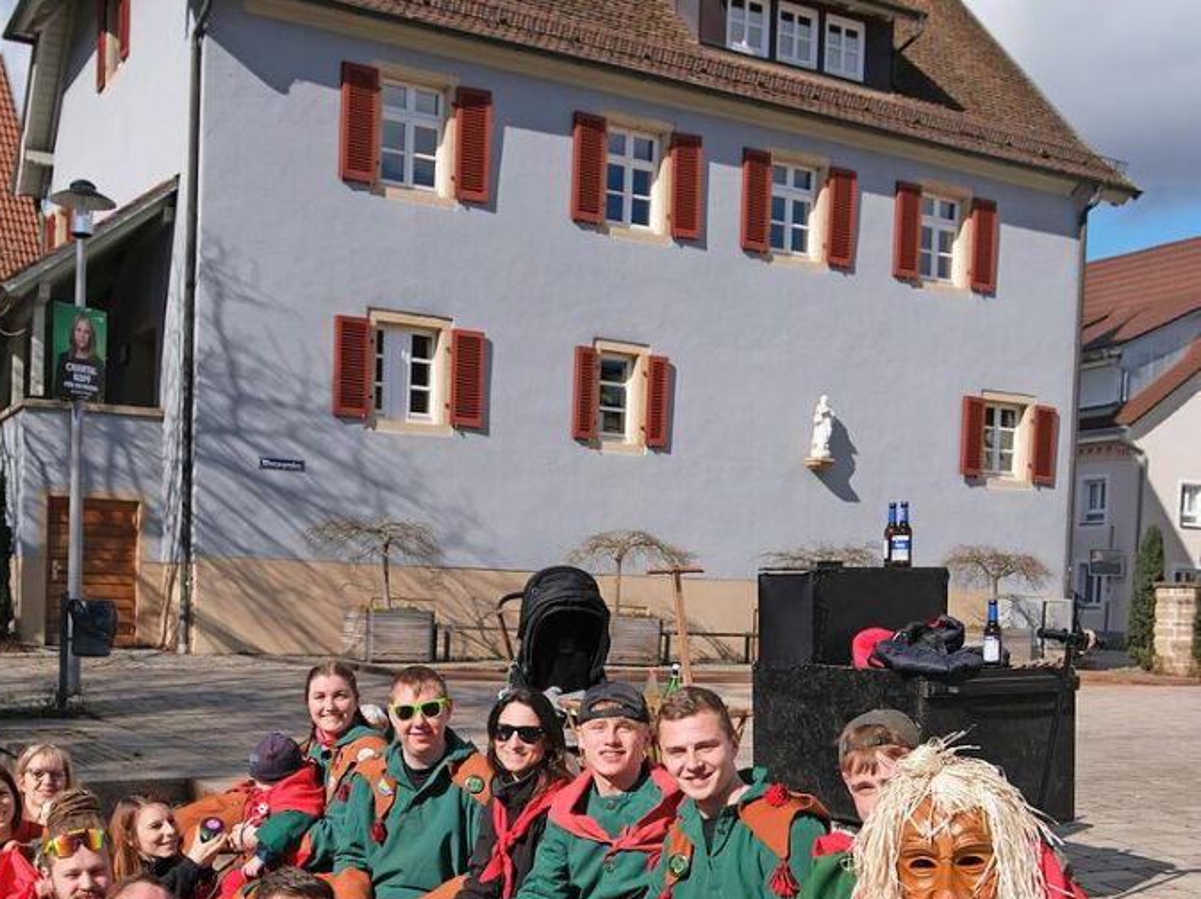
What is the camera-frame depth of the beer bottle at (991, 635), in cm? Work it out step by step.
Edges: (992, 597), (992, 666)
True size across the line of sight ~ 28.2 cm
Size in the image = 666 - 597 = 69 px
Focal length ~ 1480 px
Depth = focal length * true size / size in the image = 1480 * 28.2 / 69 = 604.9 cm
